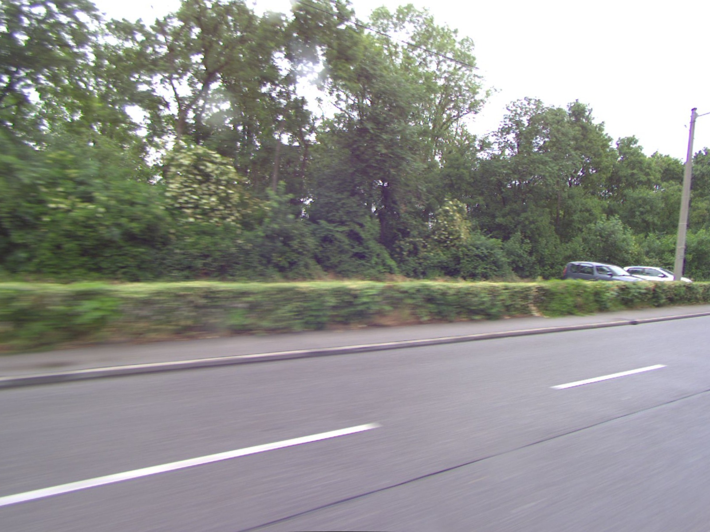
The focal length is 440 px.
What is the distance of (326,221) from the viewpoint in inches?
984

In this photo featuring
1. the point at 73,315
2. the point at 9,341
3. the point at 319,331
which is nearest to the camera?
the point at 9,341

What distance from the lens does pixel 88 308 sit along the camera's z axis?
6879 millimetres

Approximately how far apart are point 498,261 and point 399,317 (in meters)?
24.3

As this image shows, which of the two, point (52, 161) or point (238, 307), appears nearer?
point (238, 307)

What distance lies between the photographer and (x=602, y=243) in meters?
35.7

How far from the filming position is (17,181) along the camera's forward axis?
16.5m

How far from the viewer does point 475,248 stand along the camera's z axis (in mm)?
30537

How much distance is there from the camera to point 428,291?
36.8 feet

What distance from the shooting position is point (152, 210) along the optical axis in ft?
58.4

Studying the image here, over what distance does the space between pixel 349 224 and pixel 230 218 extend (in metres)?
7.15

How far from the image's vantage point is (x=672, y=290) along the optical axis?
19184 millimetres

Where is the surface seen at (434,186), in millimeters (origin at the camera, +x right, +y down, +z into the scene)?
(6440, -6198, 35898)

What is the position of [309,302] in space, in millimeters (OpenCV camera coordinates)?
(-955, 733, 9106)

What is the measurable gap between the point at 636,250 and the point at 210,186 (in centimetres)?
3448

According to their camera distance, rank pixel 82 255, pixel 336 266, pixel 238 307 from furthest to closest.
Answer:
pixel 336 266 → pixel 82 255 → pixel 238 307

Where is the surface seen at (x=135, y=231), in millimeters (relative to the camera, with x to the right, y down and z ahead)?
(-9185, -1393, 18030)

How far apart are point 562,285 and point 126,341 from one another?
12.5 meters

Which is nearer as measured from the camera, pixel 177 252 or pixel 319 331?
pixel 319 331

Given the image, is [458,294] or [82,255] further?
[82,255]

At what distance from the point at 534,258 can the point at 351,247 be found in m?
17.2

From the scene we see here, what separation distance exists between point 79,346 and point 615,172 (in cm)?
5051

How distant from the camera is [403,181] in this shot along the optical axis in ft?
107
